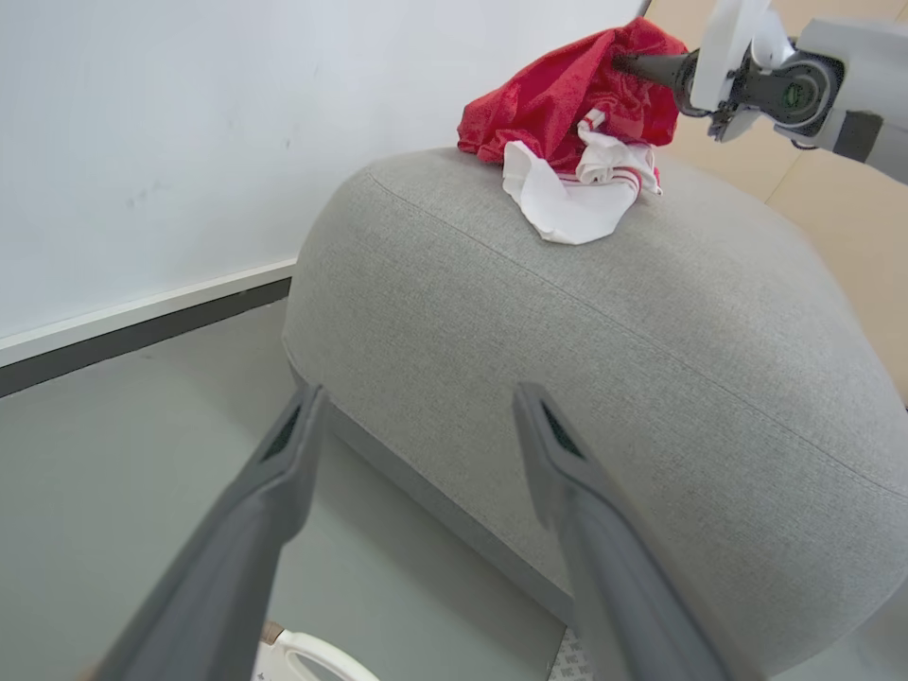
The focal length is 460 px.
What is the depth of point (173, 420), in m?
0.54
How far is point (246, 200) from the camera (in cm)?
61.2
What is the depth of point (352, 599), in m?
0.45
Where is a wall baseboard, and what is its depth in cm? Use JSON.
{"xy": [41, 351], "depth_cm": 48.7}
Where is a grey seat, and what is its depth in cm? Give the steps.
Location: (654, 359)
Opposite edges: (363, 169), (890, 594)
Span in the image = sqrt((890 - 363)^2 + (594 - 169)^2) = 677 px
Actual span: about 50.7 cm
Distance from the camera = focal length * actual span / span in the image = 460 * 50.7 / 677 = 34.4 cm
